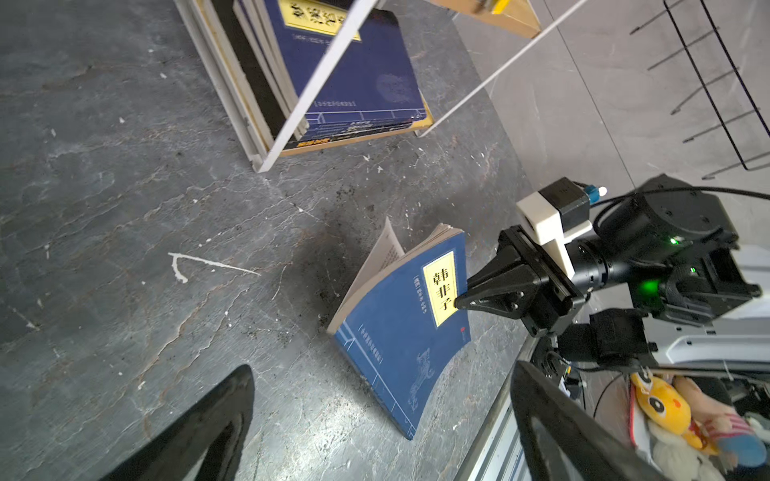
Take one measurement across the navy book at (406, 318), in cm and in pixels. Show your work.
True size ≈ 14.3 cm
Edges: (370, 386), (455, 229)
Apparent size = √((455 − 370)² + (386 − 229)²) = 179 px
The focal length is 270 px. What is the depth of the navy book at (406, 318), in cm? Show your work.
Depth = focal length × true size / apparent size = 270 × 14.3 / 179 = 21.6 cm
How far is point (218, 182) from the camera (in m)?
0.250
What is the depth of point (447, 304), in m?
0.276
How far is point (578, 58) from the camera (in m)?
0.630
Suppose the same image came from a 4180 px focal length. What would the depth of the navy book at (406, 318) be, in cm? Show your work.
Depth = focal length × true size / apparent size = 4180 × 14.3 / 179 = 333.9 cm
